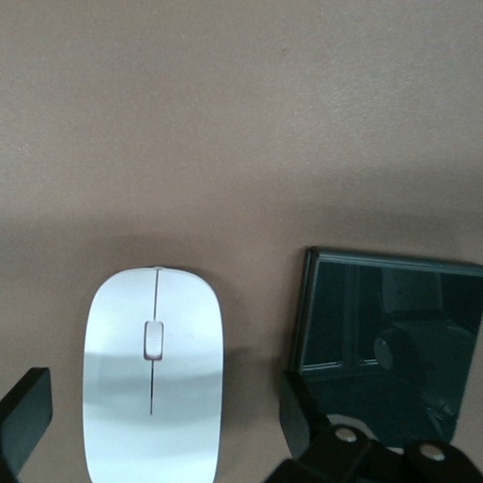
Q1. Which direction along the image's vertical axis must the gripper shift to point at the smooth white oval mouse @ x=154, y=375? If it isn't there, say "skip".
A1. up

